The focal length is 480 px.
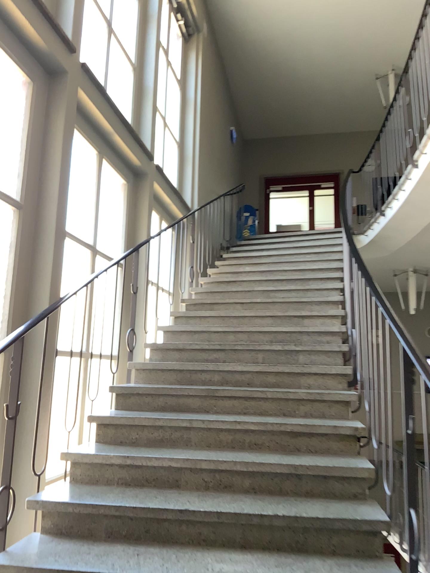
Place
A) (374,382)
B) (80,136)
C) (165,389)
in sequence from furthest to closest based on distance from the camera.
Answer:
(80,136) → (165,389) → (374,382)

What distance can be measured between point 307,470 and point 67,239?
92.6 inches

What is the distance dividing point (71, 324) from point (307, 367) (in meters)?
1.72

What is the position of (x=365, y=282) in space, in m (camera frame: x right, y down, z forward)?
(1.03, 0.01, 3.27)

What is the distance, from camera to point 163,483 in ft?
7.93

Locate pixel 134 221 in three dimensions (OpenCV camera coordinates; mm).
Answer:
(-785, -578, 4719)

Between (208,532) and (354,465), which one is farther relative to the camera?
(354,465)

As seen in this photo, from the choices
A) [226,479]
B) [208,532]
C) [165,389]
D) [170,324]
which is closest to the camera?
[208,532]

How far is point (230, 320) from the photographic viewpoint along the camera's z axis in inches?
172

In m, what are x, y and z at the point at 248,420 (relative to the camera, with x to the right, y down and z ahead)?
(0.20, 0.81, 2.76)

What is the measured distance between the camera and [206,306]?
4695 mm

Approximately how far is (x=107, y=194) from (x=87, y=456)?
2526 millimetres

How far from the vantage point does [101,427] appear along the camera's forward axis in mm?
2873

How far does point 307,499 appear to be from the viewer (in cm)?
228

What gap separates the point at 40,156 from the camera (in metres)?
3.04

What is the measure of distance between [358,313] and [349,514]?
1428mm

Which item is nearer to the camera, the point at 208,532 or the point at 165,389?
the point at 208,532

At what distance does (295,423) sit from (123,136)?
277 centimetres

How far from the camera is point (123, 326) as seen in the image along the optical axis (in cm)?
346

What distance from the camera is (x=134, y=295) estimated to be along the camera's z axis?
11.6 feet

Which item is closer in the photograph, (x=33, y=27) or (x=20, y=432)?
(x=20, y=432)

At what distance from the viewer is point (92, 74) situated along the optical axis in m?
3.69

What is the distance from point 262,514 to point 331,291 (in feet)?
9.67
